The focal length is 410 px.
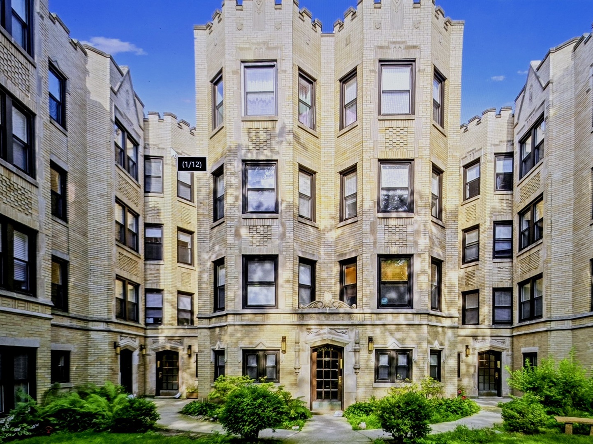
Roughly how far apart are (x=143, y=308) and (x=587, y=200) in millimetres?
19634

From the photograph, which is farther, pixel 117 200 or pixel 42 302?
pixel 117 200

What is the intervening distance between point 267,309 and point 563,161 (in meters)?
13.2

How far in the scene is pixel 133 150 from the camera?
20328mm

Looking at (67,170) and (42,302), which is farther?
(67,170)

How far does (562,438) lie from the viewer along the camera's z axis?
954 cm

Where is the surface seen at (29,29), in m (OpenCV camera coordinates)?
(-7.60, -5.49, 11.58)

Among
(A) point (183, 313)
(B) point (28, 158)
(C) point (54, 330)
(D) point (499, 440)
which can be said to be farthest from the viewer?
(A) point (183, 313)

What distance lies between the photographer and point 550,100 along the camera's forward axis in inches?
669

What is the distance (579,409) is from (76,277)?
16.7 m

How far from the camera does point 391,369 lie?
13.9 metres

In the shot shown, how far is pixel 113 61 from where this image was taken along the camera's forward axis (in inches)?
709

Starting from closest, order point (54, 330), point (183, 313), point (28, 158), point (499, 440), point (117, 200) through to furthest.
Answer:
point (499, 440), point (28, 158), point (54, 330), point (117, 200), point (183, 313)

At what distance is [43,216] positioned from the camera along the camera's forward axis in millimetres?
11648

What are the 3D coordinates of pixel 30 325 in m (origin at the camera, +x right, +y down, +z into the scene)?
(-6.98, 2.72, 10.66)

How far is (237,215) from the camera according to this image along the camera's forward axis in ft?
48.5

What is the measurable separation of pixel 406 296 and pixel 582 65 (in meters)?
11.3

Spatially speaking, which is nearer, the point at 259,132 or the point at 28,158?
the point at 28,158

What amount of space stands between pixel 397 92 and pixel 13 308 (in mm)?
13850

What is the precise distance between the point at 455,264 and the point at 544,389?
5264 mm

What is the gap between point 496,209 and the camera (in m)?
21.0

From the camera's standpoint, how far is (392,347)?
1391cm

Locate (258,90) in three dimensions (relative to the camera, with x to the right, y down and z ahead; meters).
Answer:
(-1.42, -4.96, 15.35)
